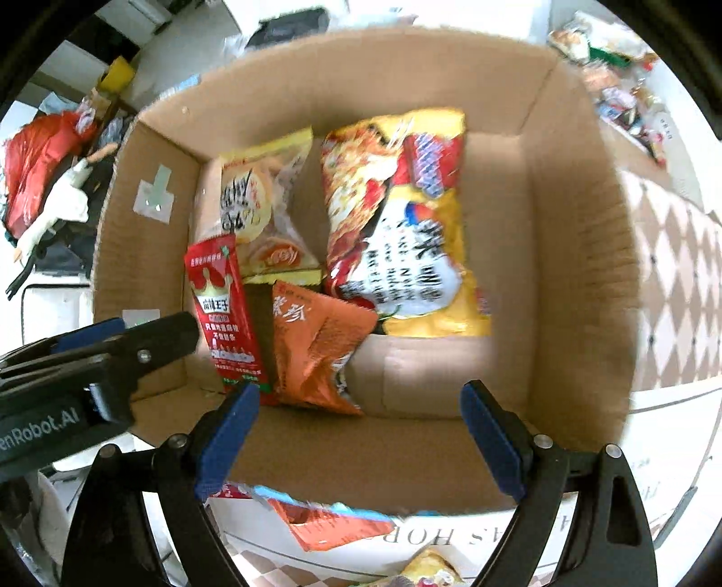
the spot at <183, 134> compared to the spot at <543, 187>, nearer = the spot at <543, 187>
shallower of the spot at <334, 541> and the spot at <563, 460> = the spot at <563, 460>
the spot at <366, 538> vs the spot at <190, 131> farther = the spot at <366, 538>
the spot at <176, 349> depth value = 9.6 cm
